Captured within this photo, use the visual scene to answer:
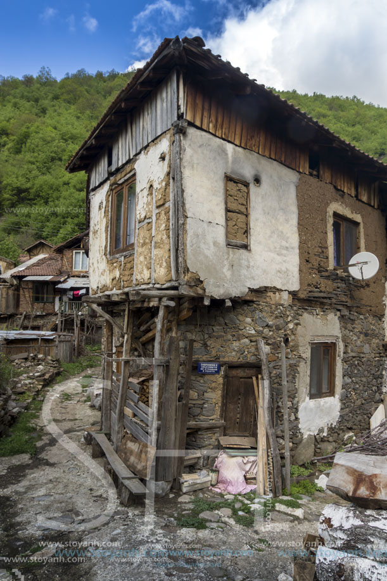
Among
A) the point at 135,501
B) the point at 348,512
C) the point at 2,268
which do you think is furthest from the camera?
the point at 2,268

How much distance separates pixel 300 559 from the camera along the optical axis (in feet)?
10.4

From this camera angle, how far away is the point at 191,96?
6402 mm

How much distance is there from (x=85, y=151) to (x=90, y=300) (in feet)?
13.0

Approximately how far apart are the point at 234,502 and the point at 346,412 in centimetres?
424

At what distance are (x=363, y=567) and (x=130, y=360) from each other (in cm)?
575

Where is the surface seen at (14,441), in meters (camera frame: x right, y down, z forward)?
(-4.29, 3.61, 8.60)

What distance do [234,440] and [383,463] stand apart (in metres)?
3.89

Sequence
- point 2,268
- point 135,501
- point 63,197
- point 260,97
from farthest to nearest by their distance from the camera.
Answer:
point 63,197 > point 2,268 > point 260,97 > point 135,501

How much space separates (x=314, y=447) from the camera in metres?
7.98

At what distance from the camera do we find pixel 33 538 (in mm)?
4762

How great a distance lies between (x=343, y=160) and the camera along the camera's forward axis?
30.3ft

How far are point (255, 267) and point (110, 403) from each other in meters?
4.82

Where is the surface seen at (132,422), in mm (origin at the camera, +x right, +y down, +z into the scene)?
(-1187, 2558, 6949)

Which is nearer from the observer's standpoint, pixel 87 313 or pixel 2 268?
pixel 87 313

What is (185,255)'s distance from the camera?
6059mm

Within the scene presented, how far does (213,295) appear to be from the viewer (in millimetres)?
6395

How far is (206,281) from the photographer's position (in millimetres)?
6309

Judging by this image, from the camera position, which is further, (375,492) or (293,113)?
(293,113)

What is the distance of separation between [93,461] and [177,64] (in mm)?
7970

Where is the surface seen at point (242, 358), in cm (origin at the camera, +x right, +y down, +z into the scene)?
(94, 131, 693)

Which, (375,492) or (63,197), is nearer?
(375,492)

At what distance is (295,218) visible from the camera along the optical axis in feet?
26.2
